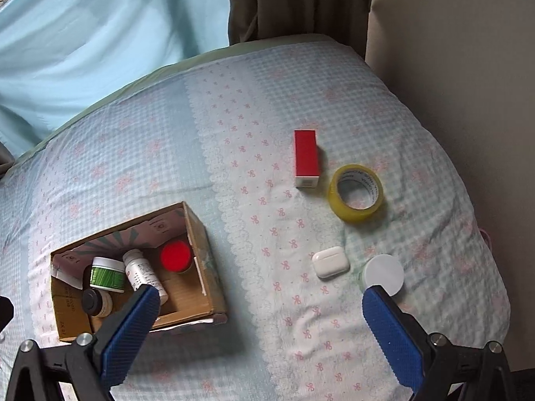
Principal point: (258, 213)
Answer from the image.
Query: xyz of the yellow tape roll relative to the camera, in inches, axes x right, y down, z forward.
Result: [7.1, -1.9, 16.3]
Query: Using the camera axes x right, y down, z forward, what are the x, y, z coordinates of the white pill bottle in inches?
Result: [-7.9, 3.3, 14.3]
